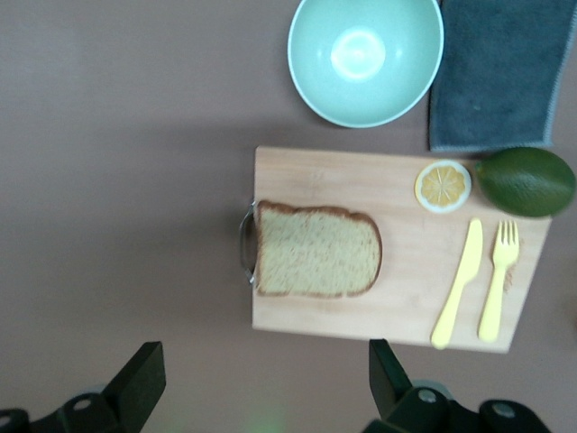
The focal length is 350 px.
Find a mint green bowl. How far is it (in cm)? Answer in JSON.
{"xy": [365, 56], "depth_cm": 34.1}
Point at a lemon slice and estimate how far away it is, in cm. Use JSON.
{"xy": [444, 184], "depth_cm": 37.4}
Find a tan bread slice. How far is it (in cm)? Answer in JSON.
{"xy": [321, 252], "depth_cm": 41.7}
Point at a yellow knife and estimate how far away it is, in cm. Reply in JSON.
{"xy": [470, 263], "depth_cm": 40.4}
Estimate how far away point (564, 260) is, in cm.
40.0
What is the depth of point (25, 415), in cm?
9.8
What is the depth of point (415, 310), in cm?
43.4
